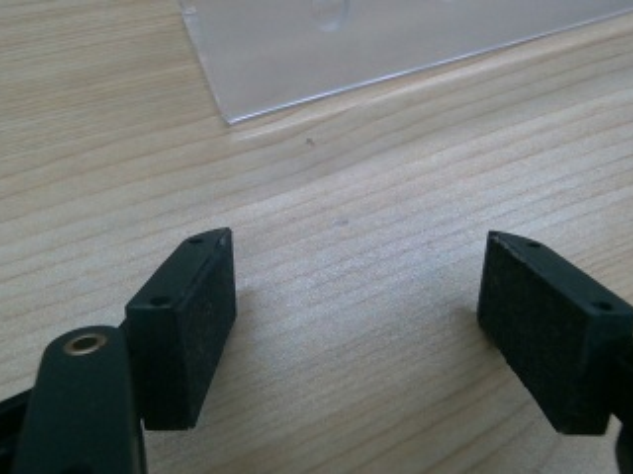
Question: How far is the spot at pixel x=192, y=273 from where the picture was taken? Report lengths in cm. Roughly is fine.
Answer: 8 cm

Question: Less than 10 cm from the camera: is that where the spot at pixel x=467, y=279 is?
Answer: no

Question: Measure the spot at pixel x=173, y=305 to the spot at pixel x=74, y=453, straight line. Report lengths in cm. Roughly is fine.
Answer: 3 cm

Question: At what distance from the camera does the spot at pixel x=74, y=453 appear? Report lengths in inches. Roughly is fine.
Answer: 2 in

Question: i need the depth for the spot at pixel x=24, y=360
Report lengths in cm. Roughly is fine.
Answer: 13 cm

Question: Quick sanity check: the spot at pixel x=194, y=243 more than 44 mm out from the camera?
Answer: yes

